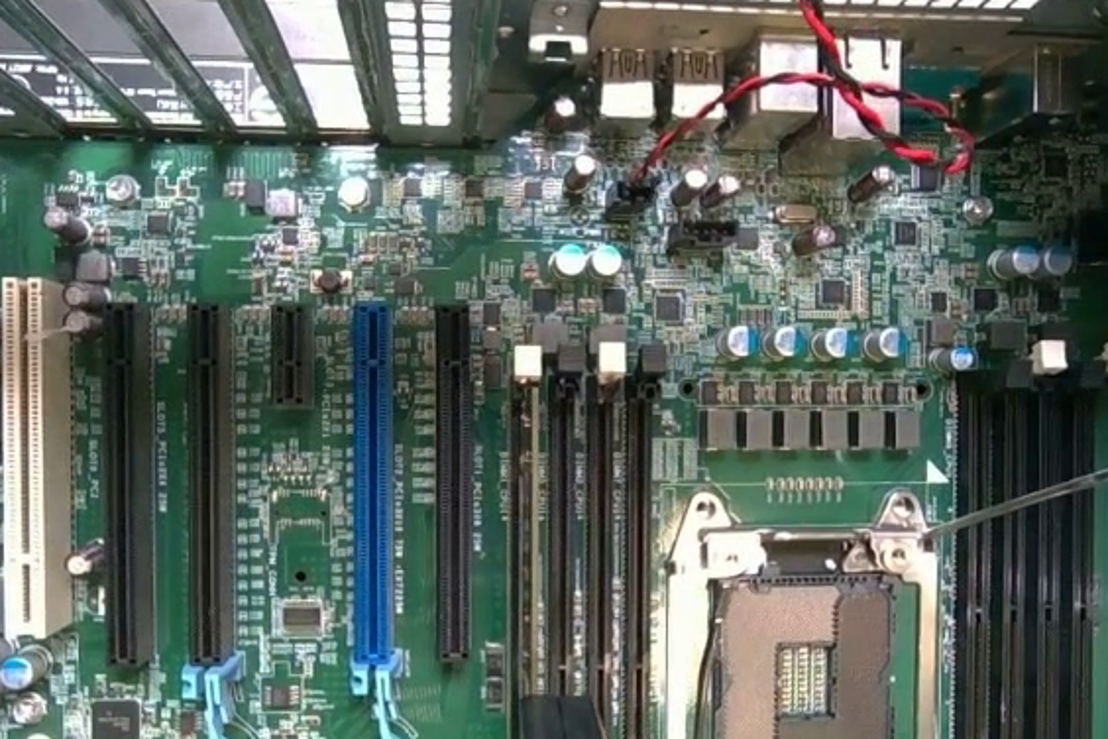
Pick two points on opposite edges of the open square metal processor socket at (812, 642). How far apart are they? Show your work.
Physical span ≈ 7.9 cm
Edges: (662, 644), (937, 641)
Span in the image = √((937 − 662)² + (644 − 641)²) = 275 px
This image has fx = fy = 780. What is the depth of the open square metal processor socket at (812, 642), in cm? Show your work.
Depth = focal length × physical span ÷ span in the image = 780 × 7.9 ÷ 275 = 22.4 cm
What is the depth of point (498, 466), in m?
0.207
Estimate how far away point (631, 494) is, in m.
0.208
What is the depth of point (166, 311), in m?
0.200
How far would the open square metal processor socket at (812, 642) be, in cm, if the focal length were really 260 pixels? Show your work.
Depth = focal length × physical span ÷ span in the image = 260 × 7.9 ÷ 275 = 7.5 cm
